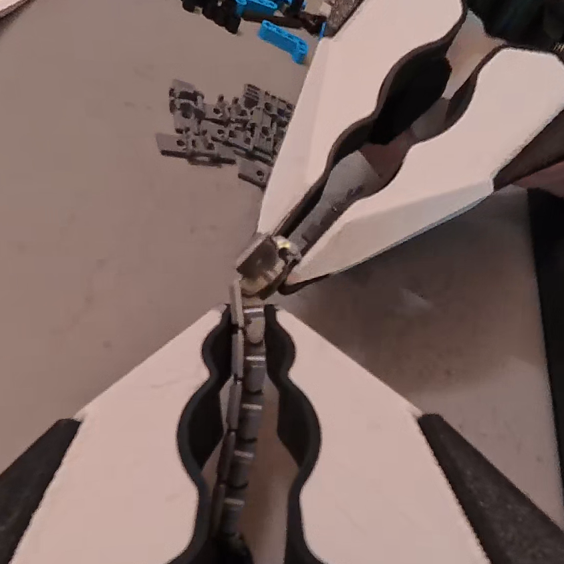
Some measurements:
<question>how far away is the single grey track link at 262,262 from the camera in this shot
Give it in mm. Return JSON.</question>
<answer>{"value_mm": 140}</answer>
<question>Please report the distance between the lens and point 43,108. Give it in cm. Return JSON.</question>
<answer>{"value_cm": 23.9}</answer>
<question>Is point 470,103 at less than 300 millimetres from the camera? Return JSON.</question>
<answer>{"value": true}</answer>
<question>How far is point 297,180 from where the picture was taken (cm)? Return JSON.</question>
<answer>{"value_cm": 15.1}</answer>
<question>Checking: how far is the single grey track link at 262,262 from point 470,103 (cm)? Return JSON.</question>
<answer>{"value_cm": 7.6}</answer>
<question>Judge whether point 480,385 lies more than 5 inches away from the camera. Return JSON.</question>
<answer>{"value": true}</answer>
